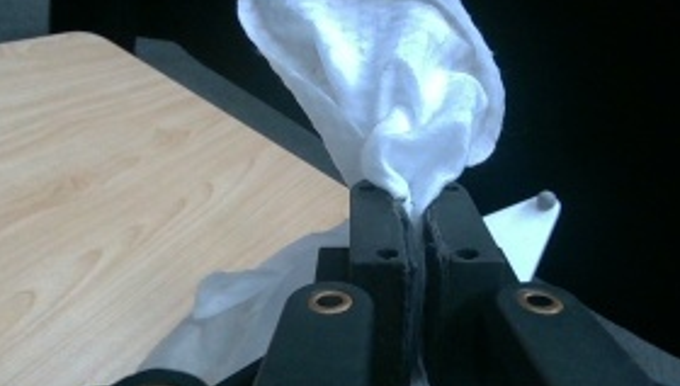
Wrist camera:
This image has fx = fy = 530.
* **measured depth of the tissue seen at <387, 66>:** 11.5 centimetres.
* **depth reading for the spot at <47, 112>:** 43.9 centimetres.
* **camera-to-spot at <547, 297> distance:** 7.2 centimetres.
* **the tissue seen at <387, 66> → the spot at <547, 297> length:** 6.3 centimetres.
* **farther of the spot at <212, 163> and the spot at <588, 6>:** The spot at <588, 6>.
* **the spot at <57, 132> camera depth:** 42.6 centimetres.
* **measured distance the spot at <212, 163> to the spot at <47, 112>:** 13.8 centimetres.
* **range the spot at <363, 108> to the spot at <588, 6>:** 68.3 centimetres.
